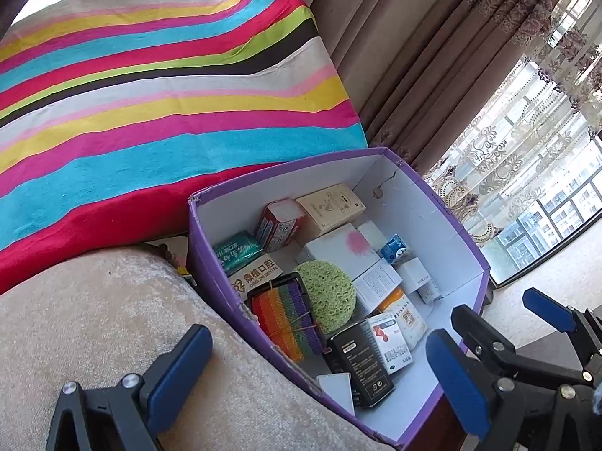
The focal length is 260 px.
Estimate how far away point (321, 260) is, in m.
0.280
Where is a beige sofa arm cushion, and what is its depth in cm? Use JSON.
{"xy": [250, 442], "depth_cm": 8.0}
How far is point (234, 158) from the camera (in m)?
0.217
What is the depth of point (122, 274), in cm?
11.6
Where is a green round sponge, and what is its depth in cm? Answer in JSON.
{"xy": [329, 288], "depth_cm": 26.9}
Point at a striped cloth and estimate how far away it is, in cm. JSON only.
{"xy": [168, 65], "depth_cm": 27.7}
